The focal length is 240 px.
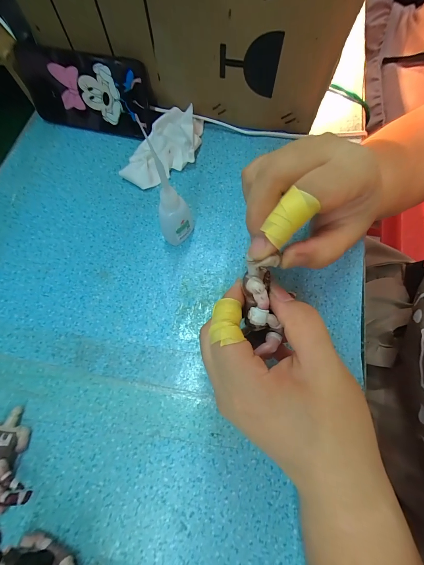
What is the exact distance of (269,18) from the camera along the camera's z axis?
0.21 m

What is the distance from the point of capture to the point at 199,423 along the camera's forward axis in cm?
20.2

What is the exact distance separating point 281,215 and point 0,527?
293mm

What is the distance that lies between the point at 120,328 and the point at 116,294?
3.4cm

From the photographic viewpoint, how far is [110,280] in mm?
247

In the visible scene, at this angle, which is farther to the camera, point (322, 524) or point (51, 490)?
point (51, 490)

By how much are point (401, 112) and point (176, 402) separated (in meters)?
0.83

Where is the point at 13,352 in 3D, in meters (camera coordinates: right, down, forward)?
(-0.182, 0.064, 0.225)

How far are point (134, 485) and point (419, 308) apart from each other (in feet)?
0.94

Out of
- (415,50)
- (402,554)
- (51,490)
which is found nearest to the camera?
(402,554)

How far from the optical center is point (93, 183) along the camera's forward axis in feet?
0.95

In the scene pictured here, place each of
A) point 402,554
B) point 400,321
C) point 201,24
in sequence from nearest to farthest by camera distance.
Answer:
point 402,554 → point 201,24 → point 400,321

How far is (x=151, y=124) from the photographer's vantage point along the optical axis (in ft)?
0.97

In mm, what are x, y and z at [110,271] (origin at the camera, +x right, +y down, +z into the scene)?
(-104, -11, 250)

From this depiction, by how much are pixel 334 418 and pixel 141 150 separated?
314 mm

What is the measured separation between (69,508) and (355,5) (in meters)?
0.44

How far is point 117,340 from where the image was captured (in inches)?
8.92

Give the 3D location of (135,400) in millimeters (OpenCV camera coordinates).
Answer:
(-65, 101, 209)

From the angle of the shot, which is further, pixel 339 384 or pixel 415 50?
pixel 415 50

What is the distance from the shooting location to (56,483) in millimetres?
190

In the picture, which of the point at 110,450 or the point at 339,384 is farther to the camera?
the point at 110,450

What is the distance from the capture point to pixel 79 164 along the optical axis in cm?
30.0

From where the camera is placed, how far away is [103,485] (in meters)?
0.19
